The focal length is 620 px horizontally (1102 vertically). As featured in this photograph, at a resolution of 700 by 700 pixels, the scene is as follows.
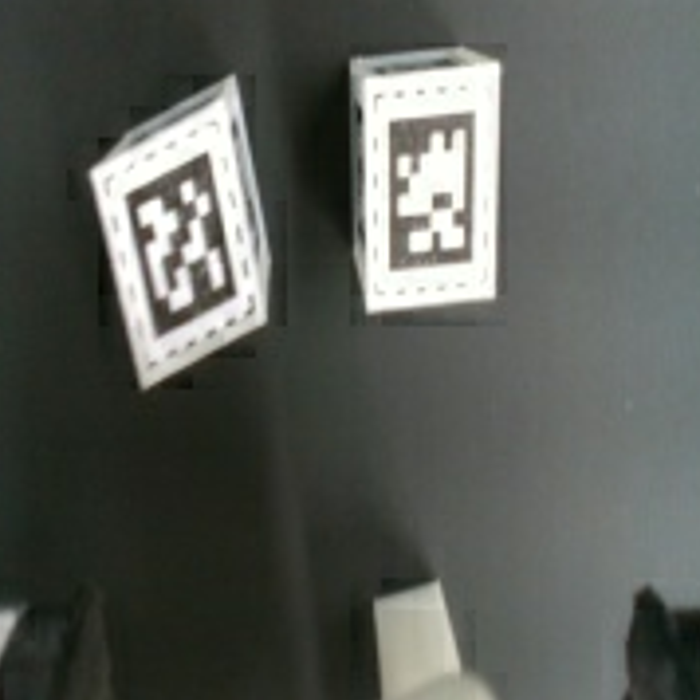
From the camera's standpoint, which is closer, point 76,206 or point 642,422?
point 76,206

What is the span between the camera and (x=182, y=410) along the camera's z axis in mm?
179

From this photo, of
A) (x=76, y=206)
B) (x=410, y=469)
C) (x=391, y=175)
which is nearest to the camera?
(x=391, y=175)

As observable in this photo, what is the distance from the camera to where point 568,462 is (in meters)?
0.194

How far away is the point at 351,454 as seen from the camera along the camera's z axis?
0.611ft

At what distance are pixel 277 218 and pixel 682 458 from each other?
0.431ft

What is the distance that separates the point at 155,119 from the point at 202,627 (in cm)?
8.8

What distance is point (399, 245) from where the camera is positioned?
14.6 cm

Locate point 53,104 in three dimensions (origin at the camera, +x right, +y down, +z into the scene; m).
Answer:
(-0.078, -0.036, 0.160)

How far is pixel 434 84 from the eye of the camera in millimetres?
140

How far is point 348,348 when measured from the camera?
7.10 inches

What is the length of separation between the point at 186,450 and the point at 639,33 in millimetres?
143

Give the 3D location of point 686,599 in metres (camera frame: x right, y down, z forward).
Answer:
(0.109, 0.045, 0.208)

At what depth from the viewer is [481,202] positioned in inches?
5.73

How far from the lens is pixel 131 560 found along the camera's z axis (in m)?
0.185

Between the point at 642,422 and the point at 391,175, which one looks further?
the point at 642,422

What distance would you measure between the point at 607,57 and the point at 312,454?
10.4cm

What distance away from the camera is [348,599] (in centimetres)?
19.5

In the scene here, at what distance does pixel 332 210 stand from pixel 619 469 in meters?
0.100

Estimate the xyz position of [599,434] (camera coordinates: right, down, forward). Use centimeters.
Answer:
(7.6, 1.4, 19.3)

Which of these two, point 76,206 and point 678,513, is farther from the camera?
point 678,513

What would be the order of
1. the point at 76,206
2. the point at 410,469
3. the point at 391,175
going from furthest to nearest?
the point at 410,469
the point at 76,206
the point at 391,175

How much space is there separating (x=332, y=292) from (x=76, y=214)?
0.071 m
